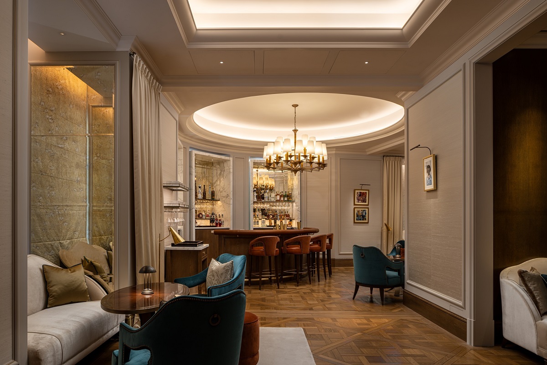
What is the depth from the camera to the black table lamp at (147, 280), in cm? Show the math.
Edges: (148, 265), (144, 294)
Physical size parallel to the image plane: about 25.1 cm
Size in pixels = sqrt((148 - 144)^2 + (294 - 265)^2) = 29 px
Focal length: about 390 px
Distance from the camera = focal length * physical size / size in pixels = 390 * 25.1 / 29 = 337.6 cm
